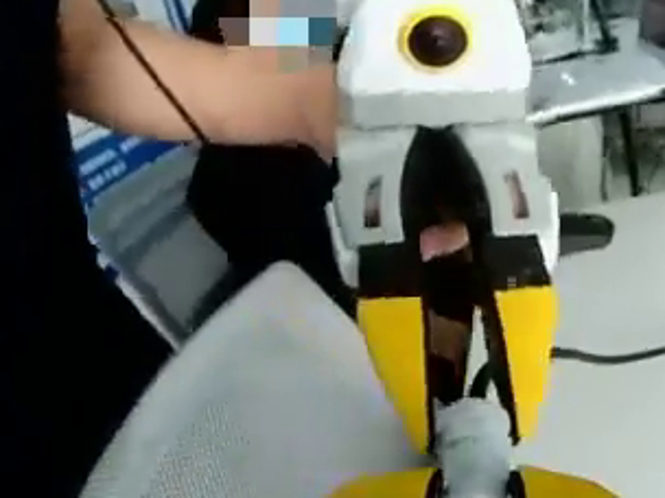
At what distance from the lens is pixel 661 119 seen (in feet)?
5.86

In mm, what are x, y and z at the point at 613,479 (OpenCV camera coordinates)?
(173, 156, 234)

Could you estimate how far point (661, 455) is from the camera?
229 mm

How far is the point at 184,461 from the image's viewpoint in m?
0.26

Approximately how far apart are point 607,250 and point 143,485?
49.5cm

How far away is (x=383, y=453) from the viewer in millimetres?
350

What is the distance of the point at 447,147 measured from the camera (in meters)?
0.17

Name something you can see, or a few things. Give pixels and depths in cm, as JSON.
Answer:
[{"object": "small grey gland", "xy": [473, 457], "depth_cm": 10.8}]

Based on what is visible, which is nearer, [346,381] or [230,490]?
[230,490]

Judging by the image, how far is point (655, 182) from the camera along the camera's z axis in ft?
5.44

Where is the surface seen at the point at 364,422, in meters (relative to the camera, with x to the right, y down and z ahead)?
(0.021, 0.142, 0.362)

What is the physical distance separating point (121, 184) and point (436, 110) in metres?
1.48

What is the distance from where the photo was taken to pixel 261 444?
0.30 metres

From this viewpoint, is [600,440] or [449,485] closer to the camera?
[449,485]

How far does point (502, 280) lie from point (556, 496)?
79 mm

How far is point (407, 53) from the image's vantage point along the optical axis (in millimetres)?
150

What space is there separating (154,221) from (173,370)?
131.9 cm

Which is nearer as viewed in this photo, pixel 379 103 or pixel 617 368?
pixel 379 103
